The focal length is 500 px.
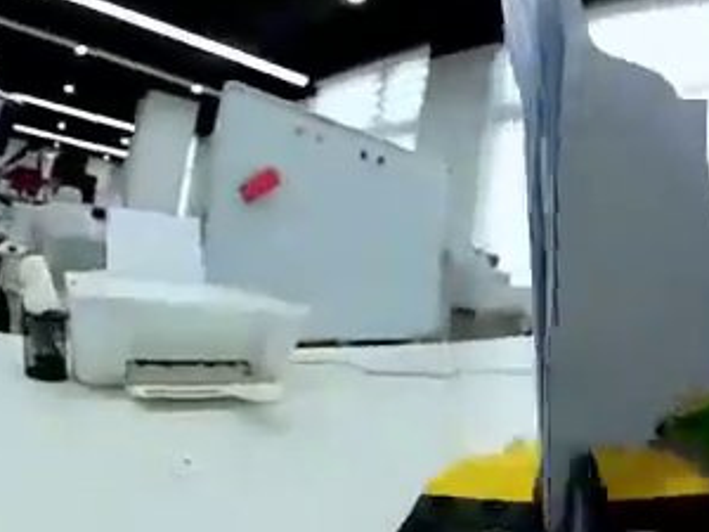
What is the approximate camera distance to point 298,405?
799mm

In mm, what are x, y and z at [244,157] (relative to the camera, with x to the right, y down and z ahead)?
(-286, -253, 1207)

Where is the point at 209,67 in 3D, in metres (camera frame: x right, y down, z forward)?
(-1.794, -2.070, 5.172)

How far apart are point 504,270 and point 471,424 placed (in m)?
2.043

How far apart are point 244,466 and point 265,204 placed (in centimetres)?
82.0

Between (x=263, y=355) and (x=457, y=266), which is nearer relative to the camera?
(x=263, y=355)

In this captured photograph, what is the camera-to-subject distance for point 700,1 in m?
2.008

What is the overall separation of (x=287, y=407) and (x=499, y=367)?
26.01 inches

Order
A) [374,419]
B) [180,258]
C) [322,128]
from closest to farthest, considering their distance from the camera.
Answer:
[374,419] → [180,258] → [322,128]

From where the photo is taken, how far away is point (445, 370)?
1.167 metres

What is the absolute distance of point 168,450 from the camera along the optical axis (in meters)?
0.542

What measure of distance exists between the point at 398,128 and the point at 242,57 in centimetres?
164.1

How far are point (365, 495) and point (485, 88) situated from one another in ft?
10.428

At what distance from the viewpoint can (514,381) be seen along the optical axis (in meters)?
1.070

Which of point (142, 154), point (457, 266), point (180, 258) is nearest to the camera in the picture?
point (180, 258)

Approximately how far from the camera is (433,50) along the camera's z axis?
12.015 ft

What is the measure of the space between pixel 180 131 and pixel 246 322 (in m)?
5.486

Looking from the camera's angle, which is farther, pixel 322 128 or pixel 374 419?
pixel 322 128

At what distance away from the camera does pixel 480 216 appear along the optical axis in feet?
10.152

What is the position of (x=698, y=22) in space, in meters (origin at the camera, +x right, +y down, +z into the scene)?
(1.795, -1.367, 2.013)

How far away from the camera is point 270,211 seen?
4.162ft

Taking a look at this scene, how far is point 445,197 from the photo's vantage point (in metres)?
1.695
